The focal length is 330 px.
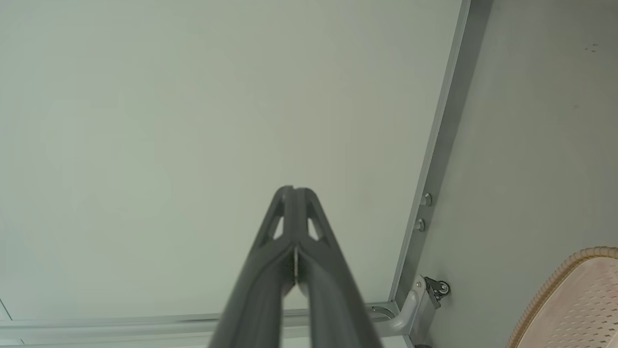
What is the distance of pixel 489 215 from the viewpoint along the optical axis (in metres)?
0.692

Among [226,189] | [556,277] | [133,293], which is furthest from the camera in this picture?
[133,293]

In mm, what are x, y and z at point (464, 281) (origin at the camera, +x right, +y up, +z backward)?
(348, -241, -770)

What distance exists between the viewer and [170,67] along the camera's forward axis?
2.052ft

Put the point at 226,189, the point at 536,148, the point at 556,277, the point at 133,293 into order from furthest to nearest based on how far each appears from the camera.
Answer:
the point at 133,293 → the point at 226,189 → the point at 536,148 → the point at 556,277

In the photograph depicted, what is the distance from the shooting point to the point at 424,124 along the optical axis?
75.4cm

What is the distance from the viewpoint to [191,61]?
62.6 cm

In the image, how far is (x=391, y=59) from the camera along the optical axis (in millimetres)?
674

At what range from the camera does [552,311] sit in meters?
0.393

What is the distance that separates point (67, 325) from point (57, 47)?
77.7cm

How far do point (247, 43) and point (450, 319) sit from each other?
0.779m

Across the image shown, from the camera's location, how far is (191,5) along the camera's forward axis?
580 mm

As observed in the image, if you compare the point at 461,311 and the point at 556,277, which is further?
the point at 461,311

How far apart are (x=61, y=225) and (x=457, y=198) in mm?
947

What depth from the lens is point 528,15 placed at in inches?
22.94

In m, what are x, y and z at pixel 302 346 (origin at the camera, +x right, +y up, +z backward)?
(-0.016, -0.452, -0.875)

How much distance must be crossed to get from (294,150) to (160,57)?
0.333 m

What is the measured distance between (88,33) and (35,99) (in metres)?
0.179

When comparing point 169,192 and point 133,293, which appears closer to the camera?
point 169,192

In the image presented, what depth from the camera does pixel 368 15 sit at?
2.060ft

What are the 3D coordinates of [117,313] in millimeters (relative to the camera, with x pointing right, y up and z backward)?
(-553, -404, -921)

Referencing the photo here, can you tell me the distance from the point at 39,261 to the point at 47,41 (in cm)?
57.3

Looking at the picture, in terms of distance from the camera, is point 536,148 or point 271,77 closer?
point 536,148
